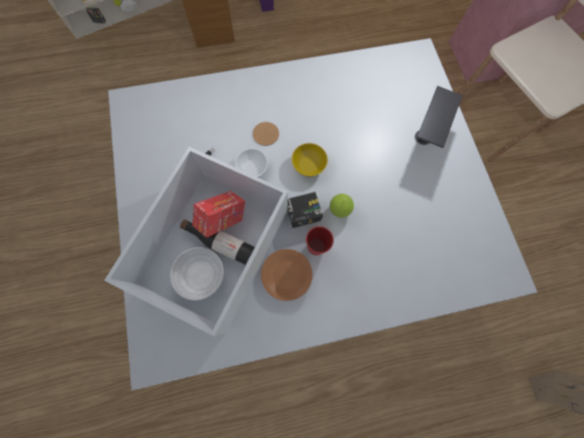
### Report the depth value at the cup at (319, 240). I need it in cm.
99.5 centimeters

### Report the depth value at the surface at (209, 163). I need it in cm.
91.2 centimeters

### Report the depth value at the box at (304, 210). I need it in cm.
96.6 centimeters

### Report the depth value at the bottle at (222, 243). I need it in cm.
92.5 centimeters

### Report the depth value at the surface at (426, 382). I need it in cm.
150.8 centimeters

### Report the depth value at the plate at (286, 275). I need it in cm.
96.3 centimeters

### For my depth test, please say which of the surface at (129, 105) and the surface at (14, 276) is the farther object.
the surface at (14, 276)

